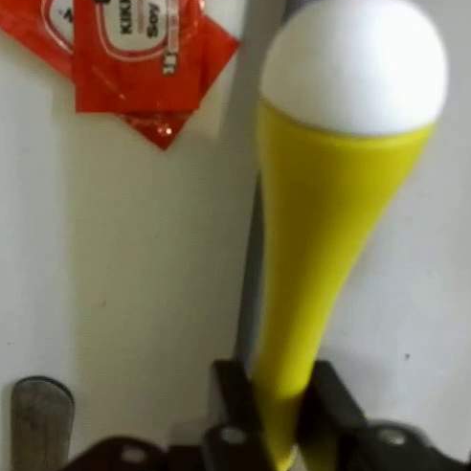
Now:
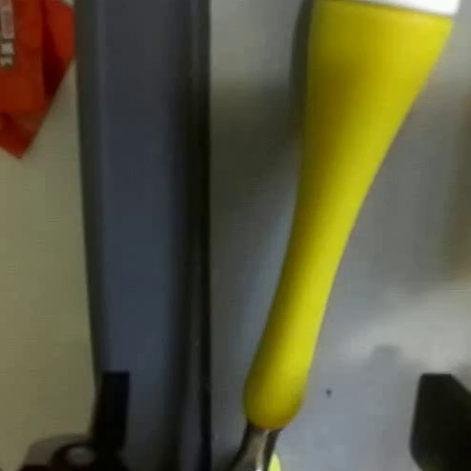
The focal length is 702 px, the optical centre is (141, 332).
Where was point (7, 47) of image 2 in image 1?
[170, 59]
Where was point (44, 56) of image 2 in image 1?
[202, 67]
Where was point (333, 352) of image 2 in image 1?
[408, 326]
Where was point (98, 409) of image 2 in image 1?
on the gripper
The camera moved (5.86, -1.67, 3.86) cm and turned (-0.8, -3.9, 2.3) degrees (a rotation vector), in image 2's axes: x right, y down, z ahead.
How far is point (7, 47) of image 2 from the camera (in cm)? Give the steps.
In image 1: (170, 59)
Lens distortion: small
With the camera's turn undone = (170, 59) rotated by (0.8, 3.9, -2.3) degrees = (207, 44)
Shift in x = 207 - 7 = 200 px
Pixels from centre = 207 - 141 = 66 px
Depth = (focal length · move right - pixels from centre · move ahead) / shift = (702 · 5.86 - 66 · 3.86) / 200 = (4113.72 - 254.76) / 200 = 3858.96 / 200 = 19.3 cm
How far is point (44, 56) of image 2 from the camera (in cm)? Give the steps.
In image 1: (202, 67)
Lens distortion: small
With the camera's turn undone = (202, 67) rotated by (0.8, 3.9, -2.3) degrees = (240, 50)
Shift in x = 240 - 44 = 196 px
Pixels from centre = 240 - 141 = 99 px
Depth = (focal length · move right - pixels from centre · move ahead) / shift = (702 · 5.86 - 99 · 3.86) / 196 = (4113.72 - 382.14) / 196 = 3731.58 / 196 = 19.0 cm
